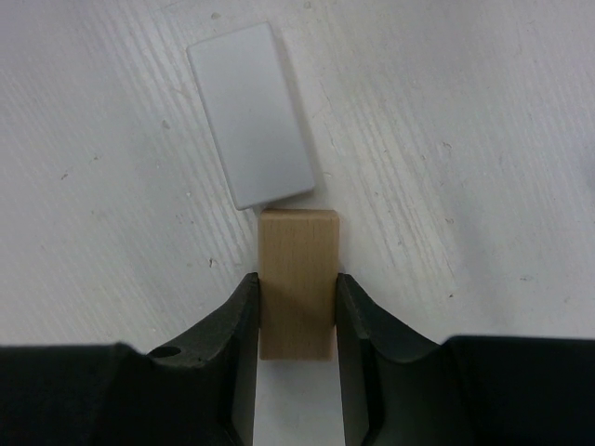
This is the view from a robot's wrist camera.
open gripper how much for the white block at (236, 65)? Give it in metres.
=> Best guess: 0.029 m.
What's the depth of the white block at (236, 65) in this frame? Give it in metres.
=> Roughly 0.123 m from the viewpoint.
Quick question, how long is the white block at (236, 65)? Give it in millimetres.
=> It's about 58 mm long.
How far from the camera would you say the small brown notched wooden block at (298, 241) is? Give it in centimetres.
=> Depth: 13.1 cm.
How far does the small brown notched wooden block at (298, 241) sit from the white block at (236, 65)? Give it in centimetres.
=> Estimated: 6.4 cm.
